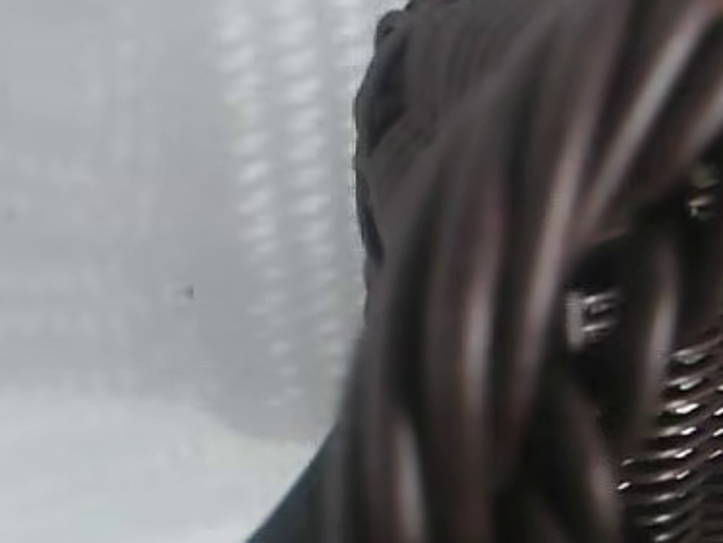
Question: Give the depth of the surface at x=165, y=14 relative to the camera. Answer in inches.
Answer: 6.0 in.

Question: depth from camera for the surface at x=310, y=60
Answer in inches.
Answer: 6.4 in.

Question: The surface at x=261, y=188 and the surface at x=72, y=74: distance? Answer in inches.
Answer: 1.4 in.

